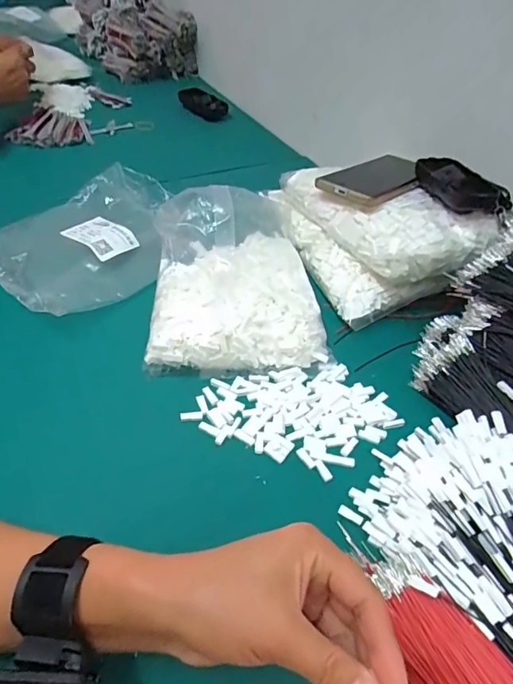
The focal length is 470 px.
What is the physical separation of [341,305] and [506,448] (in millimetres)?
218

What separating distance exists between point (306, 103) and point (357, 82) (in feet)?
0.58

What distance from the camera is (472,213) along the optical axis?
0.51m

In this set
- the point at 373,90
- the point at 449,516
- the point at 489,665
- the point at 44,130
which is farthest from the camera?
the point at 373,90

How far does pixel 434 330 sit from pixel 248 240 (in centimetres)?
24.1

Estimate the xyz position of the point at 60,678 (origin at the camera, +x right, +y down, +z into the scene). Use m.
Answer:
(-0.094, 0.161, 0.224)

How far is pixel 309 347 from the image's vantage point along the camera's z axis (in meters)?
0.47

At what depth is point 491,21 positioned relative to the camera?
5.194 ft

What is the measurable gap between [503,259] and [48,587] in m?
0.44

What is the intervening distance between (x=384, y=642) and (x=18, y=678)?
18.0cm

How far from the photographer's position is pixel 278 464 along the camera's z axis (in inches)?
15.54

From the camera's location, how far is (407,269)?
0.48 meters

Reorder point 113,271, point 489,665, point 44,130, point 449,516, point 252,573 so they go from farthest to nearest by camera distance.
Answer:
1. point 44,130
2. point 113,271
3. point 449,516
4. point 489,665
5. point 252,573

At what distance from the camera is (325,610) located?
0.847 feet

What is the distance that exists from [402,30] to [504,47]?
0.46 meters

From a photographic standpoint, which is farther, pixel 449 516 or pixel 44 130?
pixel 44 130

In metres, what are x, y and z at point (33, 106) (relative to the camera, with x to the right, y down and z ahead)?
(-0.373, -0.394, 0.785)

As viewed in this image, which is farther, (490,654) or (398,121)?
(398,121)

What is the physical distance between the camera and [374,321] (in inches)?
20.76

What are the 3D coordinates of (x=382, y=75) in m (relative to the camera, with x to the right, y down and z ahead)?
(0.412, -0.872, 1.534)

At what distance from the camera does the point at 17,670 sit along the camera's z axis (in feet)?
0.77

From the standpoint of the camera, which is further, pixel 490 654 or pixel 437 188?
pixel 437 188

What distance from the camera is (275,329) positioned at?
18.11 inches
